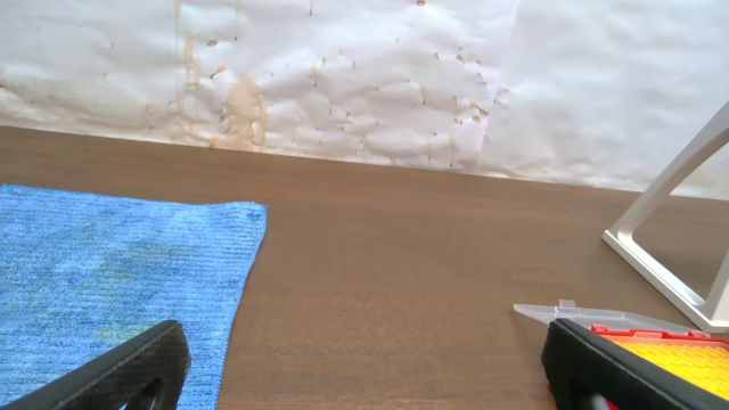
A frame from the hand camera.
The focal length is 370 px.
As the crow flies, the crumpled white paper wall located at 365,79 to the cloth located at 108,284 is 0.427 meters.
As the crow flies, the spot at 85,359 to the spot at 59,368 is 0.014 meters.
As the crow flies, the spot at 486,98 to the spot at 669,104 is 0.315 meters.
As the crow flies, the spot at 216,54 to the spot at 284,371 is 0.460 meters.
